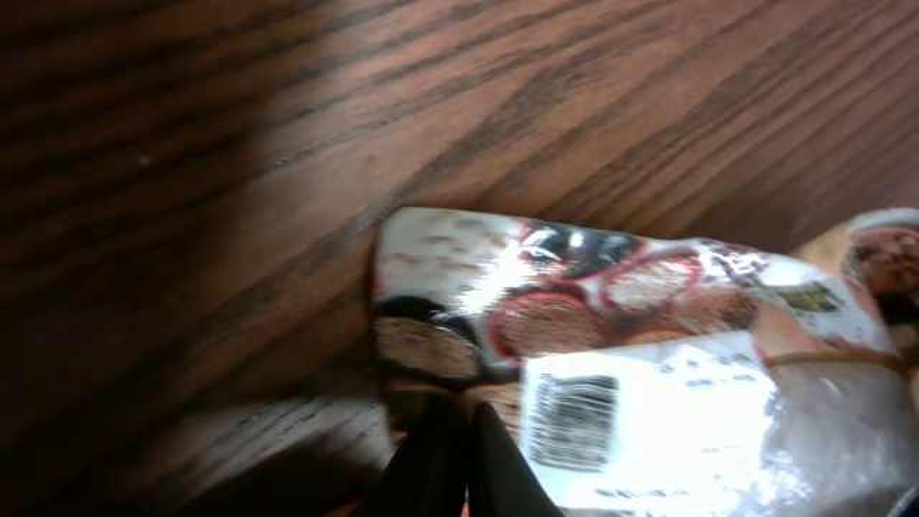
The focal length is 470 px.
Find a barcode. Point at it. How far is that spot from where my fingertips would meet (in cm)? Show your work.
Where the fingertips would meet: pixel (456, 424), depth ≈ 9.5 cm
Barcode: pixel (572, 418), depth ≈ 9.5 cm
Forward = object depth - fingertip depth = 9.5 - 9.5 = 0.0 cm
Right of the fingertips ≈ 2.4 cm
Down from the fingertips ≈ -0.1 cm
Straight-line distance = √(forward² + right² + down²) = √(0.0² + 2.4² + (-0.1)²) = 2.4 cm
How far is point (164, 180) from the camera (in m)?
0.062
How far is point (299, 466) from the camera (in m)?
0.093
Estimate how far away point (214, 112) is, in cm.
6.1
